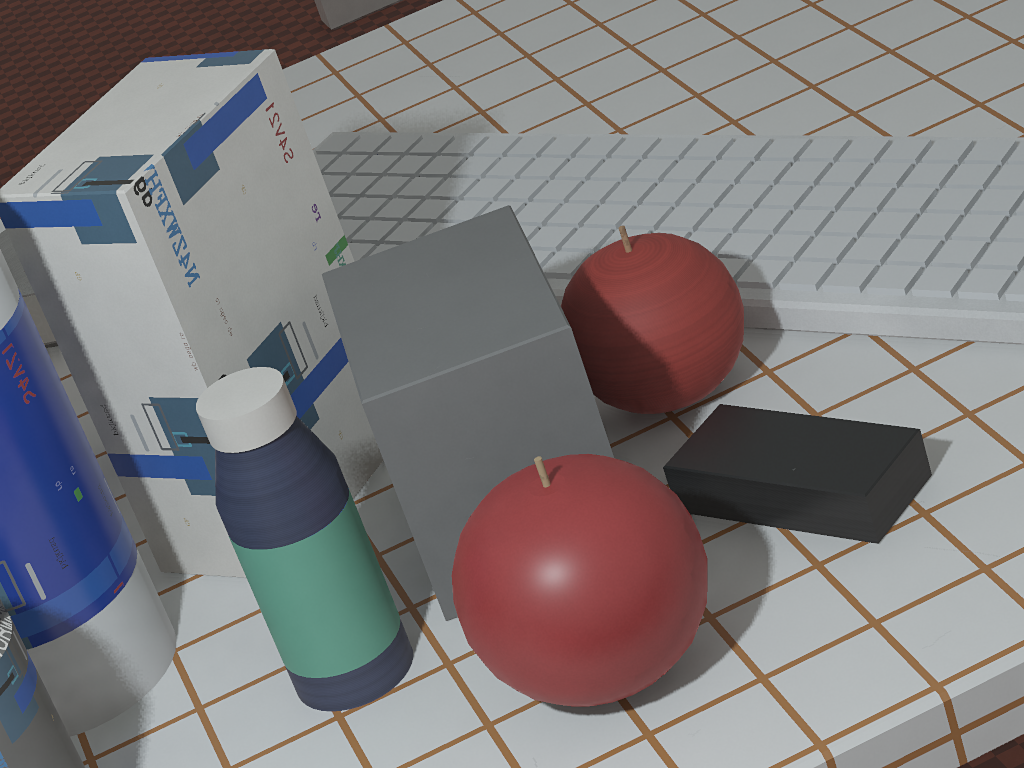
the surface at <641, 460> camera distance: 93 centimetres
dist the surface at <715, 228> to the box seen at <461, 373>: 23 centimetres
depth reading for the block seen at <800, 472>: 86 centimetres
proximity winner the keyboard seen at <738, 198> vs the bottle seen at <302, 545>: the bottle
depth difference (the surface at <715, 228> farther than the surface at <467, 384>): 19 centimetres
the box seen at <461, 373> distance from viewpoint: 84 centimetres
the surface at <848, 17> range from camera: 121 centimetres
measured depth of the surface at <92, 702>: 89 centimetres
